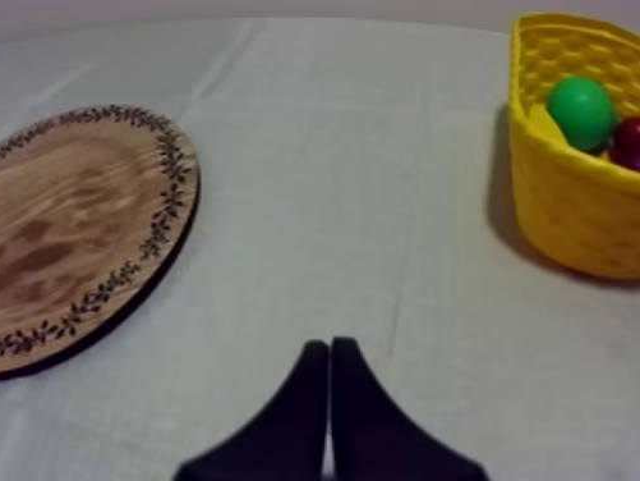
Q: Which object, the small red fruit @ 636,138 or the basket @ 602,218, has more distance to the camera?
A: the small red fruit
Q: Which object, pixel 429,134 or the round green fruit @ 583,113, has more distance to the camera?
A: pixel 429,134
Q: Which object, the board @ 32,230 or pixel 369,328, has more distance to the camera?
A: the board @ 32,230
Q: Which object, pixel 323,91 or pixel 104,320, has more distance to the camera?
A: pixel 323,91
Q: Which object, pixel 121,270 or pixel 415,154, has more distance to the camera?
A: pixel 415,154
